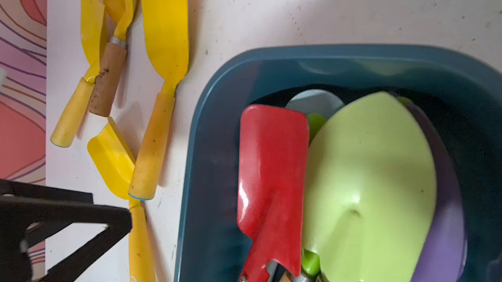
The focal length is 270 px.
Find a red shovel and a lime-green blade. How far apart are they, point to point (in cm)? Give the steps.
Red shovel: pixel (274, 137), depth ≈ 15.9 cm
Lime-green blade: pixel (372, 179), depth ≈ 13.1 cm
Offset in the image plane ≈ 5.2 cm
Depth offset = 15.9 − 13.1 = 2.8 cm
Distance = √(offset in the image plane² + depth offset²) = √(5.2² + 2.8²) = 5.9 cm
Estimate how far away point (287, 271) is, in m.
0.167
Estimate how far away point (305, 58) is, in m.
0.123
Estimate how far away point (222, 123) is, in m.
0.175
